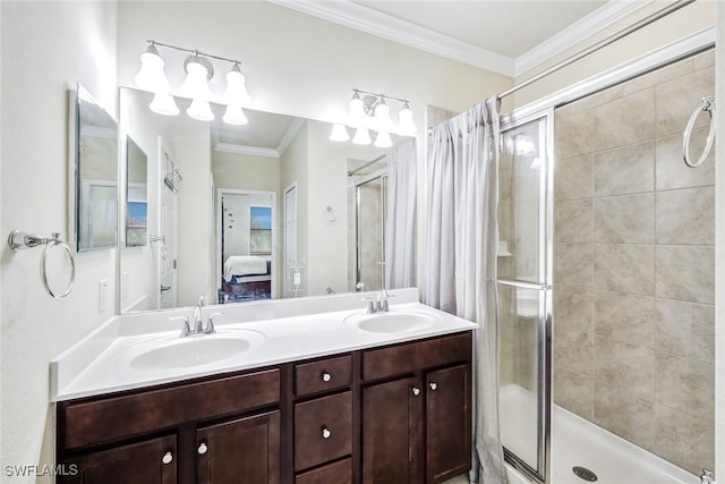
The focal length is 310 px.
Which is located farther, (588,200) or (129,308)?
(588,200)

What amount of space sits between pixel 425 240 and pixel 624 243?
1.25 m

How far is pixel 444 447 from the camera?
1.56 metres

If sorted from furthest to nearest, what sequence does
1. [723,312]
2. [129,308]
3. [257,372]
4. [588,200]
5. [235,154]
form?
[588,200], [235,154], [129,308], [257,372], [723,312]

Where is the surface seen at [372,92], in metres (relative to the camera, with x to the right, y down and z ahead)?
(0.06, -0.99, 2.06)

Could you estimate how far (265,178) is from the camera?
1.78 m

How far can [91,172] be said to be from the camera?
1.13m

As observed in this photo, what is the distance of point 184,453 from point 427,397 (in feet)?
3.39

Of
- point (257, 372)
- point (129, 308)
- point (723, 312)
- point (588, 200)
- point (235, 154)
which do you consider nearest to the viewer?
point (723, 312)

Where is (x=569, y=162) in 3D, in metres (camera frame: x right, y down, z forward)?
(1.51, -0.58, 2.27)

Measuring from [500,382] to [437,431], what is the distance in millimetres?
530

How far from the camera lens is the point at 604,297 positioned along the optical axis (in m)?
2.09

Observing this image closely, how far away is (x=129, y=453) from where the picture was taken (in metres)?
0.98

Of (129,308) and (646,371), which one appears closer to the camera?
(129,308)

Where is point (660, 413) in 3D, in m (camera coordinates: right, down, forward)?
(1.74, 1.00, 1.81)

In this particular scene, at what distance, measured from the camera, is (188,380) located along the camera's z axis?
107cm

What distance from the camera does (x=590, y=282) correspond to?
217 cm

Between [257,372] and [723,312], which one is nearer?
[723,312]

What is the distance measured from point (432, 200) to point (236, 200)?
1.22 metres

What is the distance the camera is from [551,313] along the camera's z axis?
160 cm

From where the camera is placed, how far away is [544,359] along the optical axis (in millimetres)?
1635

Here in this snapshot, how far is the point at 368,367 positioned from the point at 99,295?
1138mm

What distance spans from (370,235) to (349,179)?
389mm
